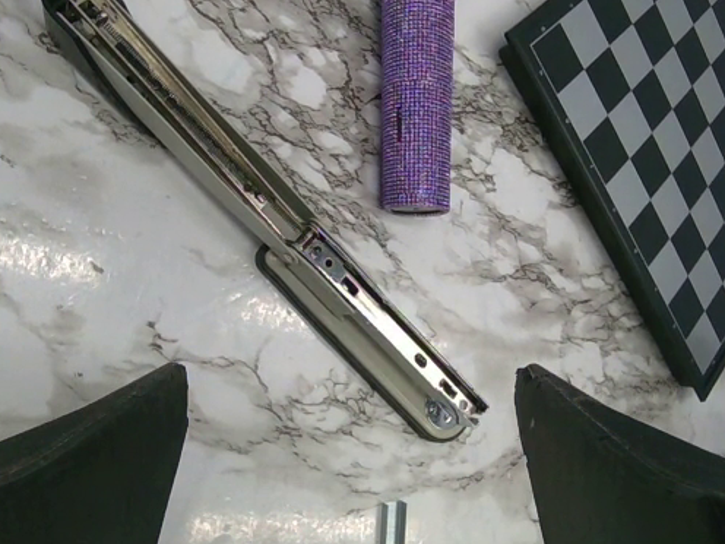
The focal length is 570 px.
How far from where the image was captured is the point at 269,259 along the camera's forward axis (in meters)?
0.281

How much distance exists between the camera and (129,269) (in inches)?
10.11

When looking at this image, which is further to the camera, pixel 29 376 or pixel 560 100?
pixel 560 100

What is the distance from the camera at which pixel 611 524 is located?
0.087 meters

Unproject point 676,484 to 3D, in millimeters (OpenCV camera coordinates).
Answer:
(40, 27, 70)

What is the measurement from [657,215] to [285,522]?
335mm

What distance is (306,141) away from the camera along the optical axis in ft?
1.000

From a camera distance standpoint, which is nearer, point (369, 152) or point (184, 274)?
point (184, 274)

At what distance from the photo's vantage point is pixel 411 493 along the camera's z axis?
0.320m

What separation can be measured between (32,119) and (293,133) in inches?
4.61

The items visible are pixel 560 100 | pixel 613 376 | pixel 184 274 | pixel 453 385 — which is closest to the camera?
pixel 184 274

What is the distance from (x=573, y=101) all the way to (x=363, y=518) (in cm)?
29.4

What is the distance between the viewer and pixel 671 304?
1.382ft

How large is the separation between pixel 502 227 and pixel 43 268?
259 millimetres

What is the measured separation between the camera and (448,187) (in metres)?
0.307

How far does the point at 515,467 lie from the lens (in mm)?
360

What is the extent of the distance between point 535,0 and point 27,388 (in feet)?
1.266

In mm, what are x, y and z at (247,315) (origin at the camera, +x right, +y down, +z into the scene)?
(-56, 21, 282)

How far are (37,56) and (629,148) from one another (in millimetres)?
364

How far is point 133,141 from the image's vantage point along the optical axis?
0.262m

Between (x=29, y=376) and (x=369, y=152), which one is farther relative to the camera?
(x=369, y=152)

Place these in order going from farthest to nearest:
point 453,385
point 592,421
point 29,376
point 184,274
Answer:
point 453,385 > point 184,274 > point 29,376 > point 592,421

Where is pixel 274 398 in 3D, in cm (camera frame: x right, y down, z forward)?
(-4.4, 6.3, 28.5)
